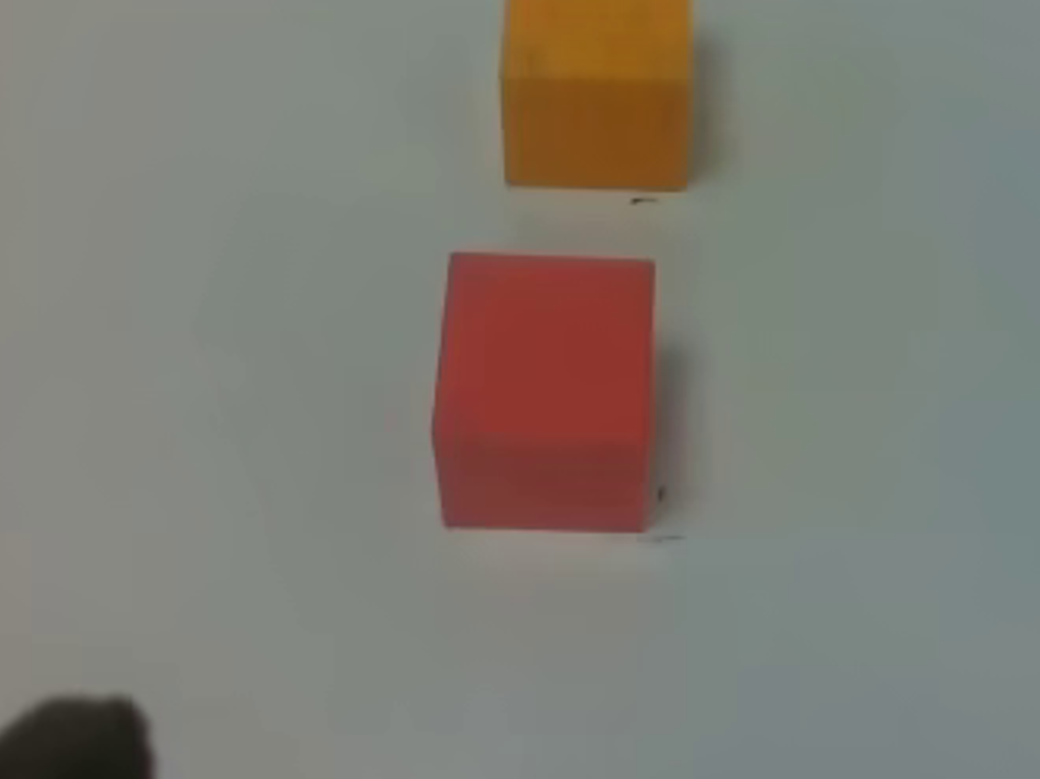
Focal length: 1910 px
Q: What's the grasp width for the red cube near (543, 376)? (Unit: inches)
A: 1.6 inches
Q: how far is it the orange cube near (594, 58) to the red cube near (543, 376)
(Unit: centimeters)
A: 8.2 centimeters
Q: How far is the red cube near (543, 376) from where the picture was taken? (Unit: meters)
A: 0.363 meters
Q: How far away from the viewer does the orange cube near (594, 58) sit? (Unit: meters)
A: 0.411 meters
